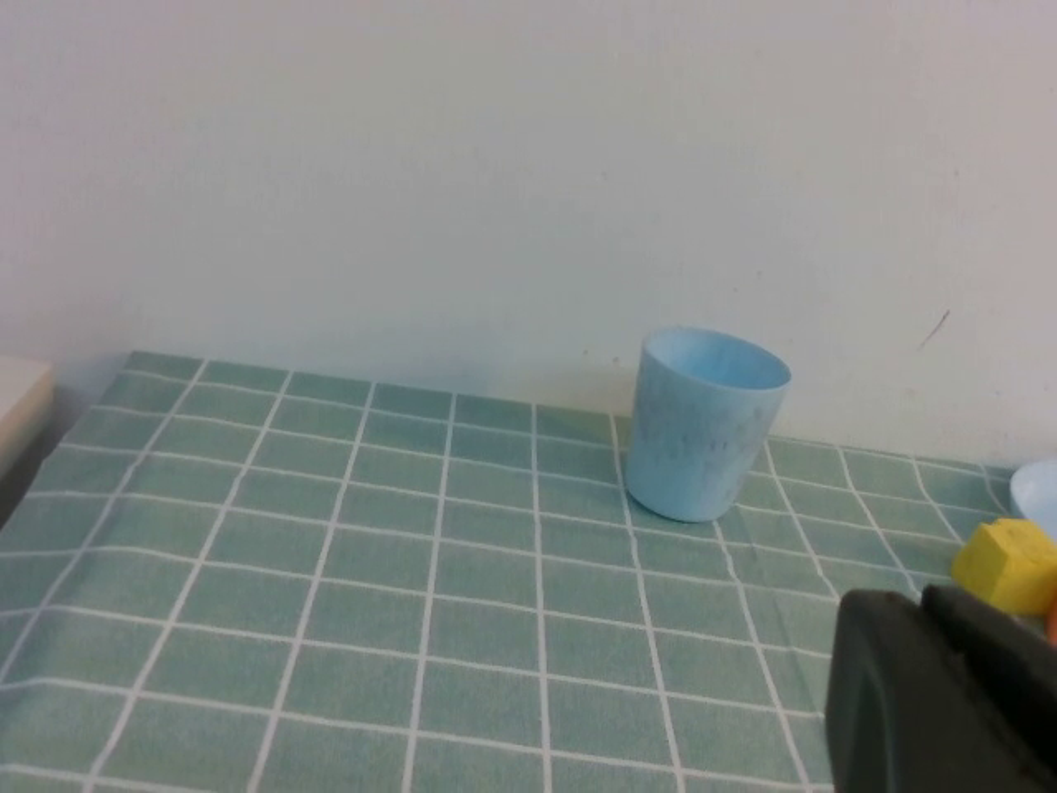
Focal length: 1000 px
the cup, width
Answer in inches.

Around 2.6 inches, I'd say.

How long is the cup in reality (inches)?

4.2 inches.

